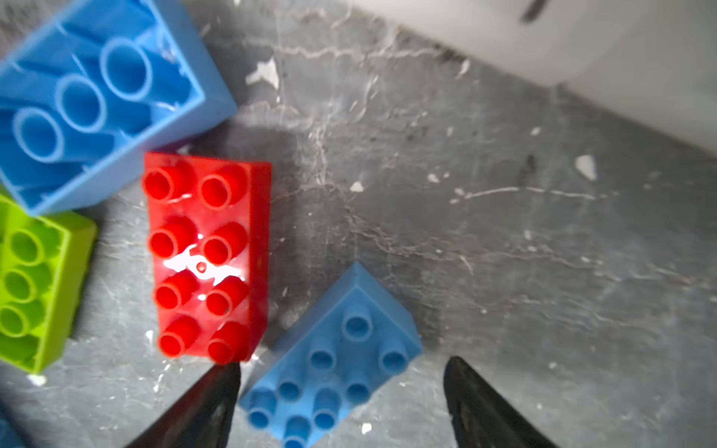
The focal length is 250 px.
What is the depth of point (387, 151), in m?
0.086
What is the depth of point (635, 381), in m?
0.102
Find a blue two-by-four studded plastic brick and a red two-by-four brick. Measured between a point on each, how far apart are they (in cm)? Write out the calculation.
Blue two-by-four studded plastic brick: pixel (113, 87), depth ~ 6.5 cm
Red two-by-four brick: pixel (207, 241), depth ~ 7.2 cm
Gap across the image ~ 4.3 cm
Depth gap = 7.2 - 6.5 = 0.7 cm
Straight-line distance = sqrt(gap across the image**2 + depth gap**2) = sqrt(4.3**2 + 0.7**2) = 4.4 cm
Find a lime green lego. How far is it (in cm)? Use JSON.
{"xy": [46, 248], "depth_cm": 9.1}
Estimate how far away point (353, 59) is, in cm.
8.0
